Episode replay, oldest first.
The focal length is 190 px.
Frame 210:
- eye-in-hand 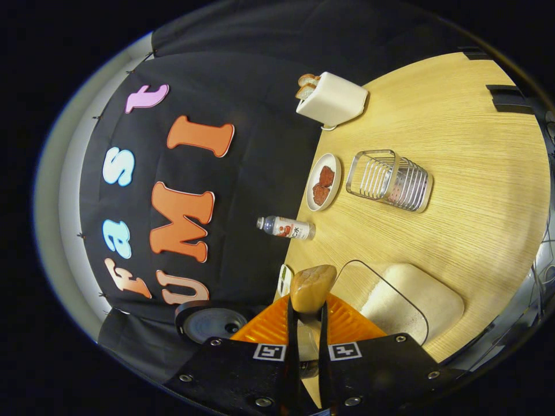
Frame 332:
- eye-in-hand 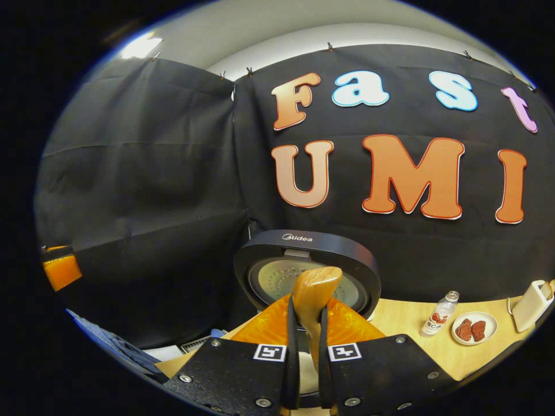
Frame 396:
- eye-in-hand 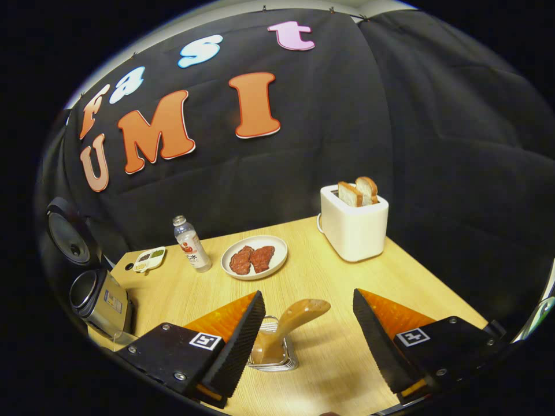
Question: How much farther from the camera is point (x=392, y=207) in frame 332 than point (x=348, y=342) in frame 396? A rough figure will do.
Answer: 34 centimetres.

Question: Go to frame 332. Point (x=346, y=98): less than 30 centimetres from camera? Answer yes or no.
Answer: No.

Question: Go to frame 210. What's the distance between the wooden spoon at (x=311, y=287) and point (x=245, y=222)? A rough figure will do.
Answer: 74 centimetres.

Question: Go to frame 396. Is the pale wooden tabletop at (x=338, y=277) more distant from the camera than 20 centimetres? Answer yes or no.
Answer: Yes.

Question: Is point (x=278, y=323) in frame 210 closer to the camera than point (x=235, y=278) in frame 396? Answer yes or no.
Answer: Yes.

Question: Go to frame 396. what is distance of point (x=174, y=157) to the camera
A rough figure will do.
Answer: 61 centimetres.

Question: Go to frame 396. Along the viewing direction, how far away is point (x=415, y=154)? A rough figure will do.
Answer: 53 centimetres.

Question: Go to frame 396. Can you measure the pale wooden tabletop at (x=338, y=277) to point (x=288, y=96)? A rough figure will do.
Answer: 68 centimetres.

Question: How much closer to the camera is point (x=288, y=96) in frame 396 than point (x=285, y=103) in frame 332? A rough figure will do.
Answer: 19 centimetres.

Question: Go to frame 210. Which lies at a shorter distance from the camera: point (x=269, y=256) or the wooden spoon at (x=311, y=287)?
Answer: The wooden spoon at (x=311, y=287).

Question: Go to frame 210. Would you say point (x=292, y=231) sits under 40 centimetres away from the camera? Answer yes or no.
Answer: No.

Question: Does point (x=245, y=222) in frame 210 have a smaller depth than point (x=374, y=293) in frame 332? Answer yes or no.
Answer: No.

